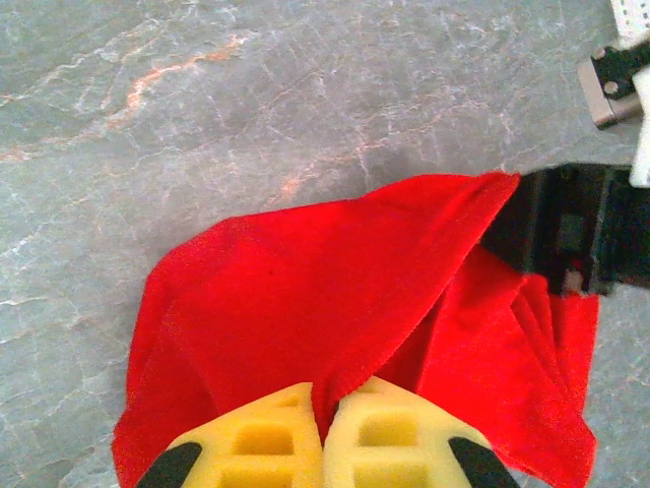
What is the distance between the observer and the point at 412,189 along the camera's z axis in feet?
0.954

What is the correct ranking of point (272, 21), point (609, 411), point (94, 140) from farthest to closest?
point (609, 411) → point (272, 21) → point (94, 140)

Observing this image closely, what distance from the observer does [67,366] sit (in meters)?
0.236

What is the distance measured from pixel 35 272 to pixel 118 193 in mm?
65

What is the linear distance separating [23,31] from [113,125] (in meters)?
0.067

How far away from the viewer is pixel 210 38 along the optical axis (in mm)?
264

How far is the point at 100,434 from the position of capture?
24.2 cm

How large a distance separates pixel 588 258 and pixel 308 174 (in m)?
0.179

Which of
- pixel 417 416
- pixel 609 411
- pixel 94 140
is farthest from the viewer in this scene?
pixel 609 411

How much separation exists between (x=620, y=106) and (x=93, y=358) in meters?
0.318

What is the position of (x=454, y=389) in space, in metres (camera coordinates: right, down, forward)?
(0.092, 0.099, 0.272)

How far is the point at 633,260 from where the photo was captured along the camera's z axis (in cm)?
18.5

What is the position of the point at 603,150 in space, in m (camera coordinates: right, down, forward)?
(0.284, -0.094, 0.396)

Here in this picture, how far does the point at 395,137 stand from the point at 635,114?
15.5 centimetres

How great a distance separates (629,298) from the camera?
0.409 metres

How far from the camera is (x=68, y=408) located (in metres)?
0.236

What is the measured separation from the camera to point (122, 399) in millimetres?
246

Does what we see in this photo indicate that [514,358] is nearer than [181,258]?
No

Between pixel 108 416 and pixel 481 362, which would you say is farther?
pixel 481 362

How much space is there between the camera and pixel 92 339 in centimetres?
24.1

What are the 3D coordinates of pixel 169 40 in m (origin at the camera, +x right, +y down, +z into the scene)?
(-0.097, -0.132, 0.255)

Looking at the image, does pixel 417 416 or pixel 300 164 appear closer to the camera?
pixel 417 416

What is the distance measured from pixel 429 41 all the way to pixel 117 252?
0.935 ft
